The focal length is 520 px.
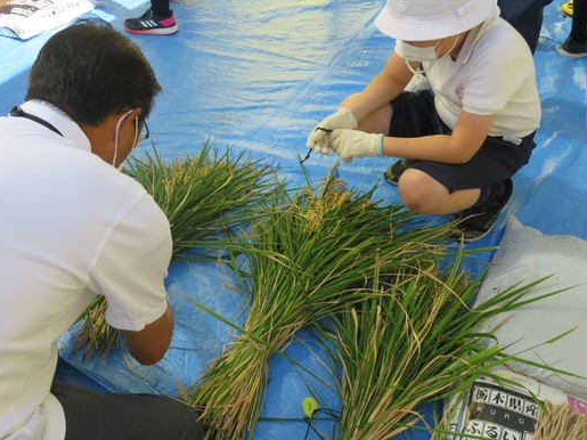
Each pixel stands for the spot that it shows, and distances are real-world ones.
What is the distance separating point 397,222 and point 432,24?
63 cm

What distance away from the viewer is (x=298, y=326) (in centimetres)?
156

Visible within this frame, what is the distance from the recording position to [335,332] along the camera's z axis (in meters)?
1.52

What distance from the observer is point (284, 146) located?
2.28 metres

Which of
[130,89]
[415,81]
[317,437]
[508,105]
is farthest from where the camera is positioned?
[415,81]

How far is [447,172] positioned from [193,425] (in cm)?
106

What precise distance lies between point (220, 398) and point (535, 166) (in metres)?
1.57

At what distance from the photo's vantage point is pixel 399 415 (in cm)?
133

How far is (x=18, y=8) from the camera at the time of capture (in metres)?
3.01

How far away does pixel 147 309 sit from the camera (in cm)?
104

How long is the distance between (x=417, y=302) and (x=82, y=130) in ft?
3.26

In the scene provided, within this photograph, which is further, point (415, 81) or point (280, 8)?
point (280, 8)

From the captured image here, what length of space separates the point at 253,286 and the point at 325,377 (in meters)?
0.35

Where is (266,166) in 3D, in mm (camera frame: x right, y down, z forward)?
(-113, -219, 2152)

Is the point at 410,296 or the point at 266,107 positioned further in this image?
the point at 266,107

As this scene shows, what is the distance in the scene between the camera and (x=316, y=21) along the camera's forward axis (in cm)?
311

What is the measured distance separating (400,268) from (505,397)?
0.46 meters

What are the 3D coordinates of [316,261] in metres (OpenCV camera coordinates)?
(0.07, 0.13, 1.60)

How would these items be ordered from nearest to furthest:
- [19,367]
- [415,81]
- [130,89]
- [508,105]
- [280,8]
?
[19,367] < [130,89] < [508,105] < [415,81] < [280,8]

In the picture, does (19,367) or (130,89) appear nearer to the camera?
(19,367)

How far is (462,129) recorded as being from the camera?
5.20 ft

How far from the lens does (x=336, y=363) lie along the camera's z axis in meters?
1.50

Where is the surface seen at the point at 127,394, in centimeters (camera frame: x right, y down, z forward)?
(-40, 42, 126)
